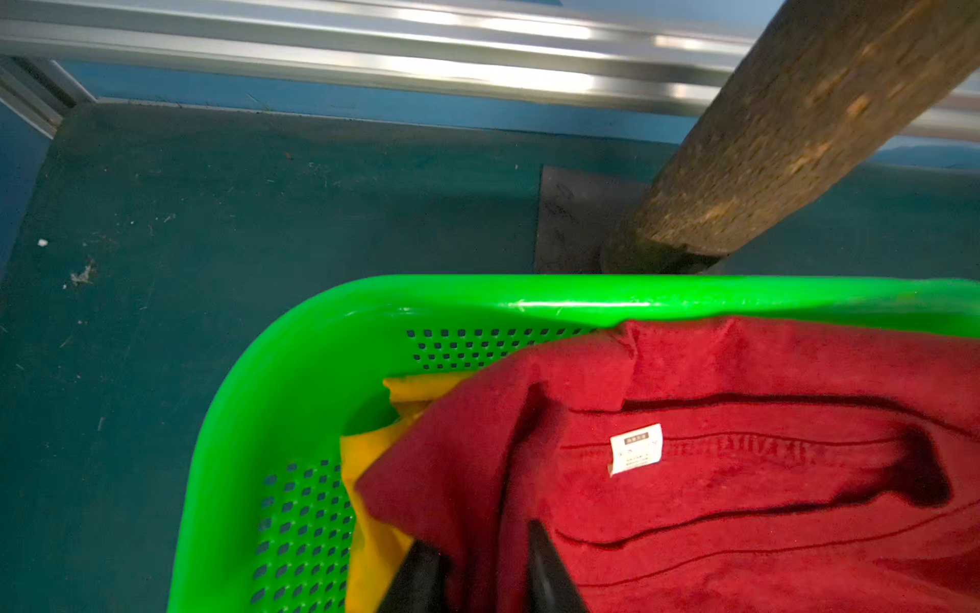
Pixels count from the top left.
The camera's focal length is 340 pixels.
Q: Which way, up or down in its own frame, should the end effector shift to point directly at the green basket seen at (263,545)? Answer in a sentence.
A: In the end effector's frame, pointing straight at the green basket seen at (263,545) requires the gripper to move down.
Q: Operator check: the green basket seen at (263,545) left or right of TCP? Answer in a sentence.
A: For alignment with the green basket, the direction of travel is left.
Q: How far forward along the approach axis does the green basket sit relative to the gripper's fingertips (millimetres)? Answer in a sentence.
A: The fingertips would draw even with the green basket after a forward move of 17 millimetres.
